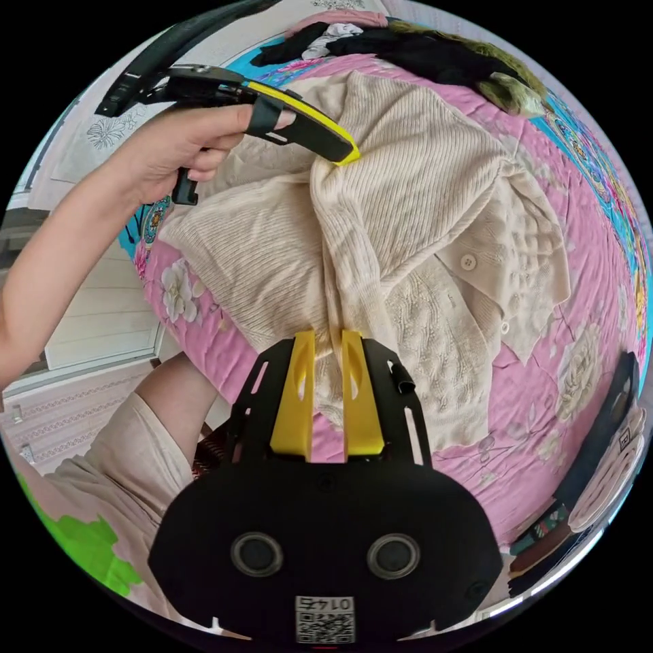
Input: Relative to the camera, is point (309, 251) nearer than point (188, 441)?
A: No
B: Yes
Output: B
Input: what is distance of point (290, 255) to the camera
A: 21 millimeters
B: 90 millimeters
C: 43 millimeters
D: 188 millimeters
Output: D
Input: From this vantage point, how far off is point (400, 270)?
A: 989 millimeters
B: 175 millimeters
C: 555 millimeters
D: 311 millimeters
Output: B
Input: Quick one: depth of point (381, 281)?
A: 91 millimeters
B: 181 millimeters
C: 23 millimeters
D: 45 millimeters
Output: B
Input: Say the depth of point (433, 273).
A: 86 millimeters
B: 175 millimeters
Output: B
Input: How far is point (400, 270) away from point (309, 251)?
A: 95 millimeters
B: 62 millimeters
C: 40 millimeters
Output: A
